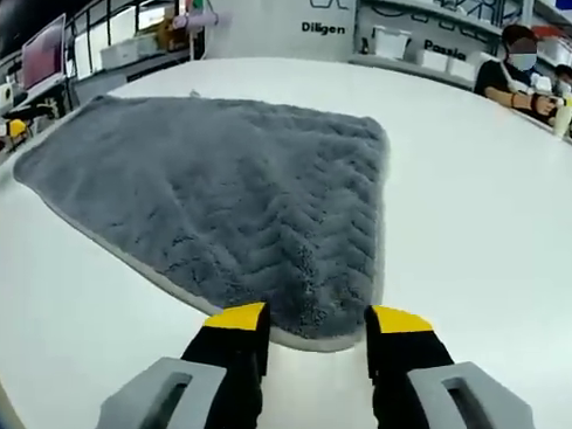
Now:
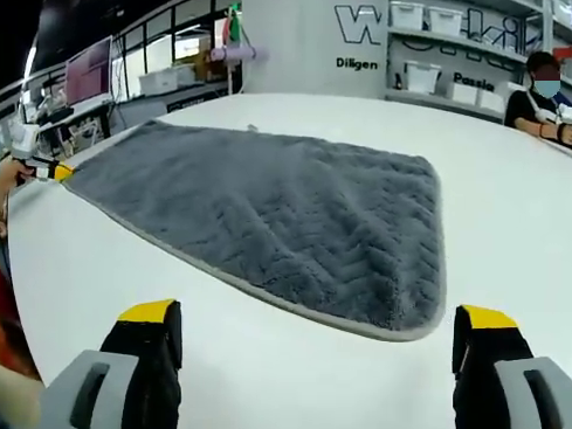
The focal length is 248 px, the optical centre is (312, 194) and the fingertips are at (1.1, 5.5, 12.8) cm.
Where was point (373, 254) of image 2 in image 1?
[286, 235]
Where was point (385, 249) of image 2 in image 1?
[299, 230]
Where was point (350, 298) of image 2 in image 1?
[257, 294]
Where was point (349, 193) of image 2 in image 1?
[275, 159]
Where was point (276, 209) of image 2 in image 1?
[192, 182]
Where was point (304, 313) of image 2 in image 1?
[206, 309]
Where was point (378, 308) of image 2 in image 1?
[288, 308]
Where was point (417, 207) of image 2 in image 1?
[353, 175]
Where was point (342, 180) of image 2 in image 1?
[270, 144]
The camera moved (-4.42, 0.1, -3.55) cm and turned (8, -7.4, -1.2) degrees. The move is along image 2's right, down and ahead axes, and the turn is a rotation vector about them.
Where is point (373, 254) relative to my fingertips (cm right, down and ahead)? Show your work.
Same point in image 1: (286, 235)
Lens distortion: small
Corrected for the turn = (286, 235) rotated by (-8, 7.4, 1.2) degrees = (317, 271)
Parallax in x = 317 - 373 = -56 px
Pixels from centre = 317 - 312 = 5 px
Depth = (focal length * move right - pixels from centre * move ahead) / parallax = (248 * (-4.42) - 5 * (-3.55)) / (-56) = (-1096.16 - (-17.75)) / (-56) = -1078.41 / (-56) = 19.3 cm
Right of the camera ≈ 5.0 cm
Down from the camera ≈ 4.8 cm
Offset = (right, down, depth) - fingertips = (5.0, 4.8, 19.3) - (1.1, 5.5, 12.8) = (3.9, -0.7, 6.5) cm
Between the fingers? no
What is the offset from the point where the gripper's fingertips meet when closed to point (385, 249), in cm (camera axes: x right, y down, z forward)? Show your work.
Same point in image 1: (299, 230)
Lens distortion: small
Corrected for the turn = (299, 230) rotated by (-8, 7.4, 1.2) degrees = (330, 266)
Parallax in x = 330 - 385 = -55 px
Pixels from centre = 330 - 312 = 18 px
Depth = (focal length * move right - pixels from centre * move ahead) / parallax = (248 * (-4.42) - 18 * (-3.55)) / (-55) = (-1096.16 - (-63.9)) / (-55) = -1032.26 / (-55) = 18.8 cm
Right of the camera ≈ 5.9 cm
Down from the camera ≈ 4.4 cm
Offset = (right, down, depth) - fingertips = (5.9, 4.4, 18.8) - (1.1, 5.5, 12.8) = (4.8, -1.1, 6.0) cm
Between the fingers? no
